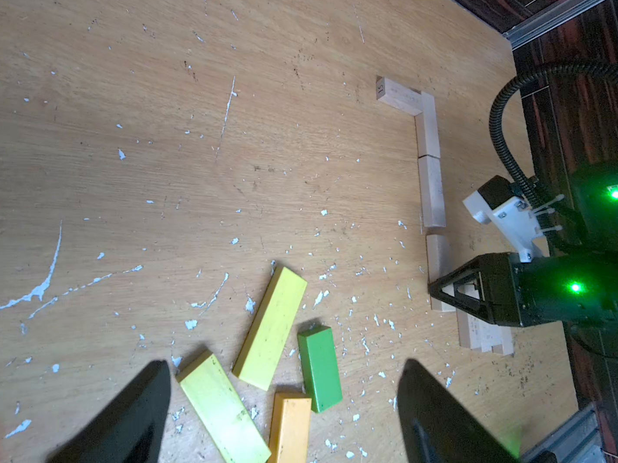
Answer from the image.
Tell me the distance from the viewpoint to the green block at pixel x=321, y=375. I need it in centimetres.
Its depth is about 25.8 centimetres.
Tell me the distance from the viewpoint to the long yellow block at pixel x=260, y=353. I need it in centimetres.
Its depth is about 23.5 centimetres.
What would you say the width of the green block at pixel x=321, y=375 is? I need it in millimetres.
32 millimetres or so.
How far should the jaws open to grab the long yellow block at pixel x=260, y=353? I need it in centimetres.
I'd estimate 3.2 centimetres.
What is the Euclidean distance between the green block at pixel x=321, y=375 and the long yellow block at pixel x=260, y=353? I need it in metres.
Best guess: 0.064 metres.
